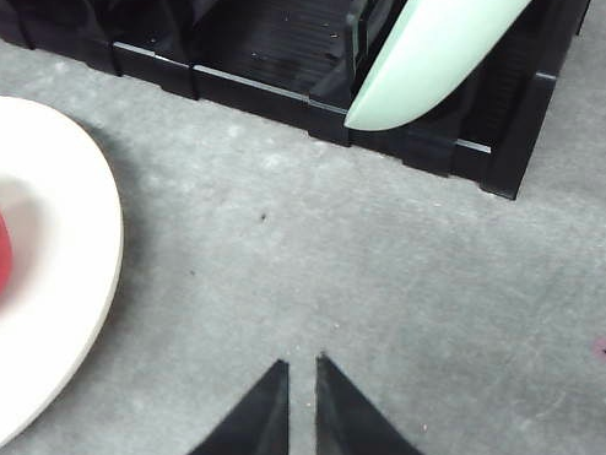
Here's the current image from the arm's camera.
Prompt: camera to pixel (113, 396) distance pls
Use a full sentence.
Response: By my estimate, pixel (113, 396) is 24.1 centimetres from the camera.

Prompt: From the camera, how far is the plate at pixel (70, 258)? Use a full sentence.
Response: The distance from the camera to the plate at pixel (70, 258) is 27.5 centimetres.

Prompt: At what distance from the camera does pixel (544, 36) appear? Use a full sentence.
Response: From the viewpoint of this photo, pixel (544, 36) is 19.9 centimetres away.

